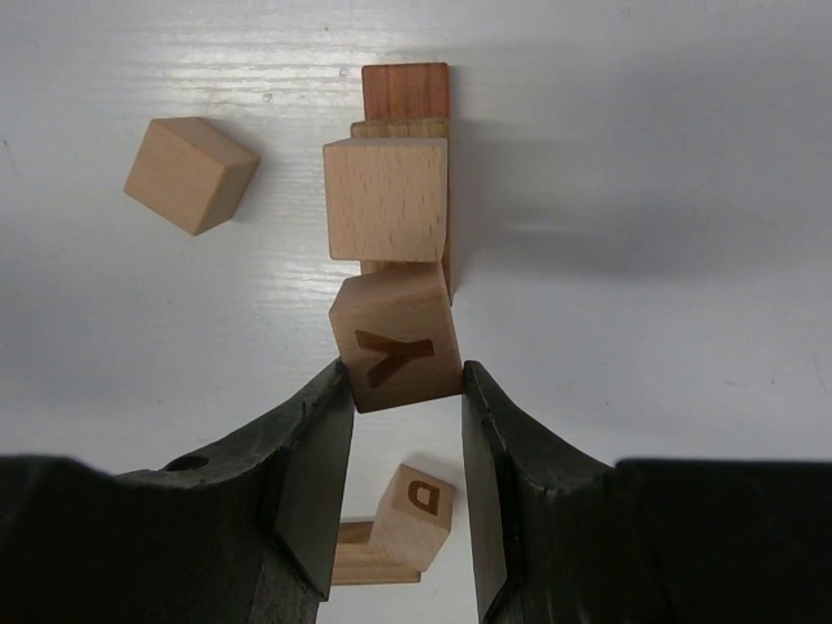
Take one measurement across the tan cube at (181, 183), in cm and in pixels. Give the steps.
Actual span: about 3.9 cm
Endpoints: (161, 215), (216, 129)
Apparent span = sqrt((216 - 161)^2 + (215 - 129)^2) = 102 px
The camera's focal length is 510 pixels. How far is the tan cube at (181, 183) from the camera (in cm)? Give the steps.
Depth = focal length * actual span / apparent span = 510 * 3.9 / 102 = 19.5 cm
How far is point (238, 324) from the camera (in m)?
0.231
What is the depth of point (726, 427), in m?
0.228
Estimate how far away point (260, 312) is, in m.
0.228
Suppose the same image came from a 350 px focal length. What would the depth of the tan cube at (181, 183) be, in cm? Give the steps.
Depth = focal length * actual span / apparent span = 350 * 3.9 / 102 = 13.4 cm
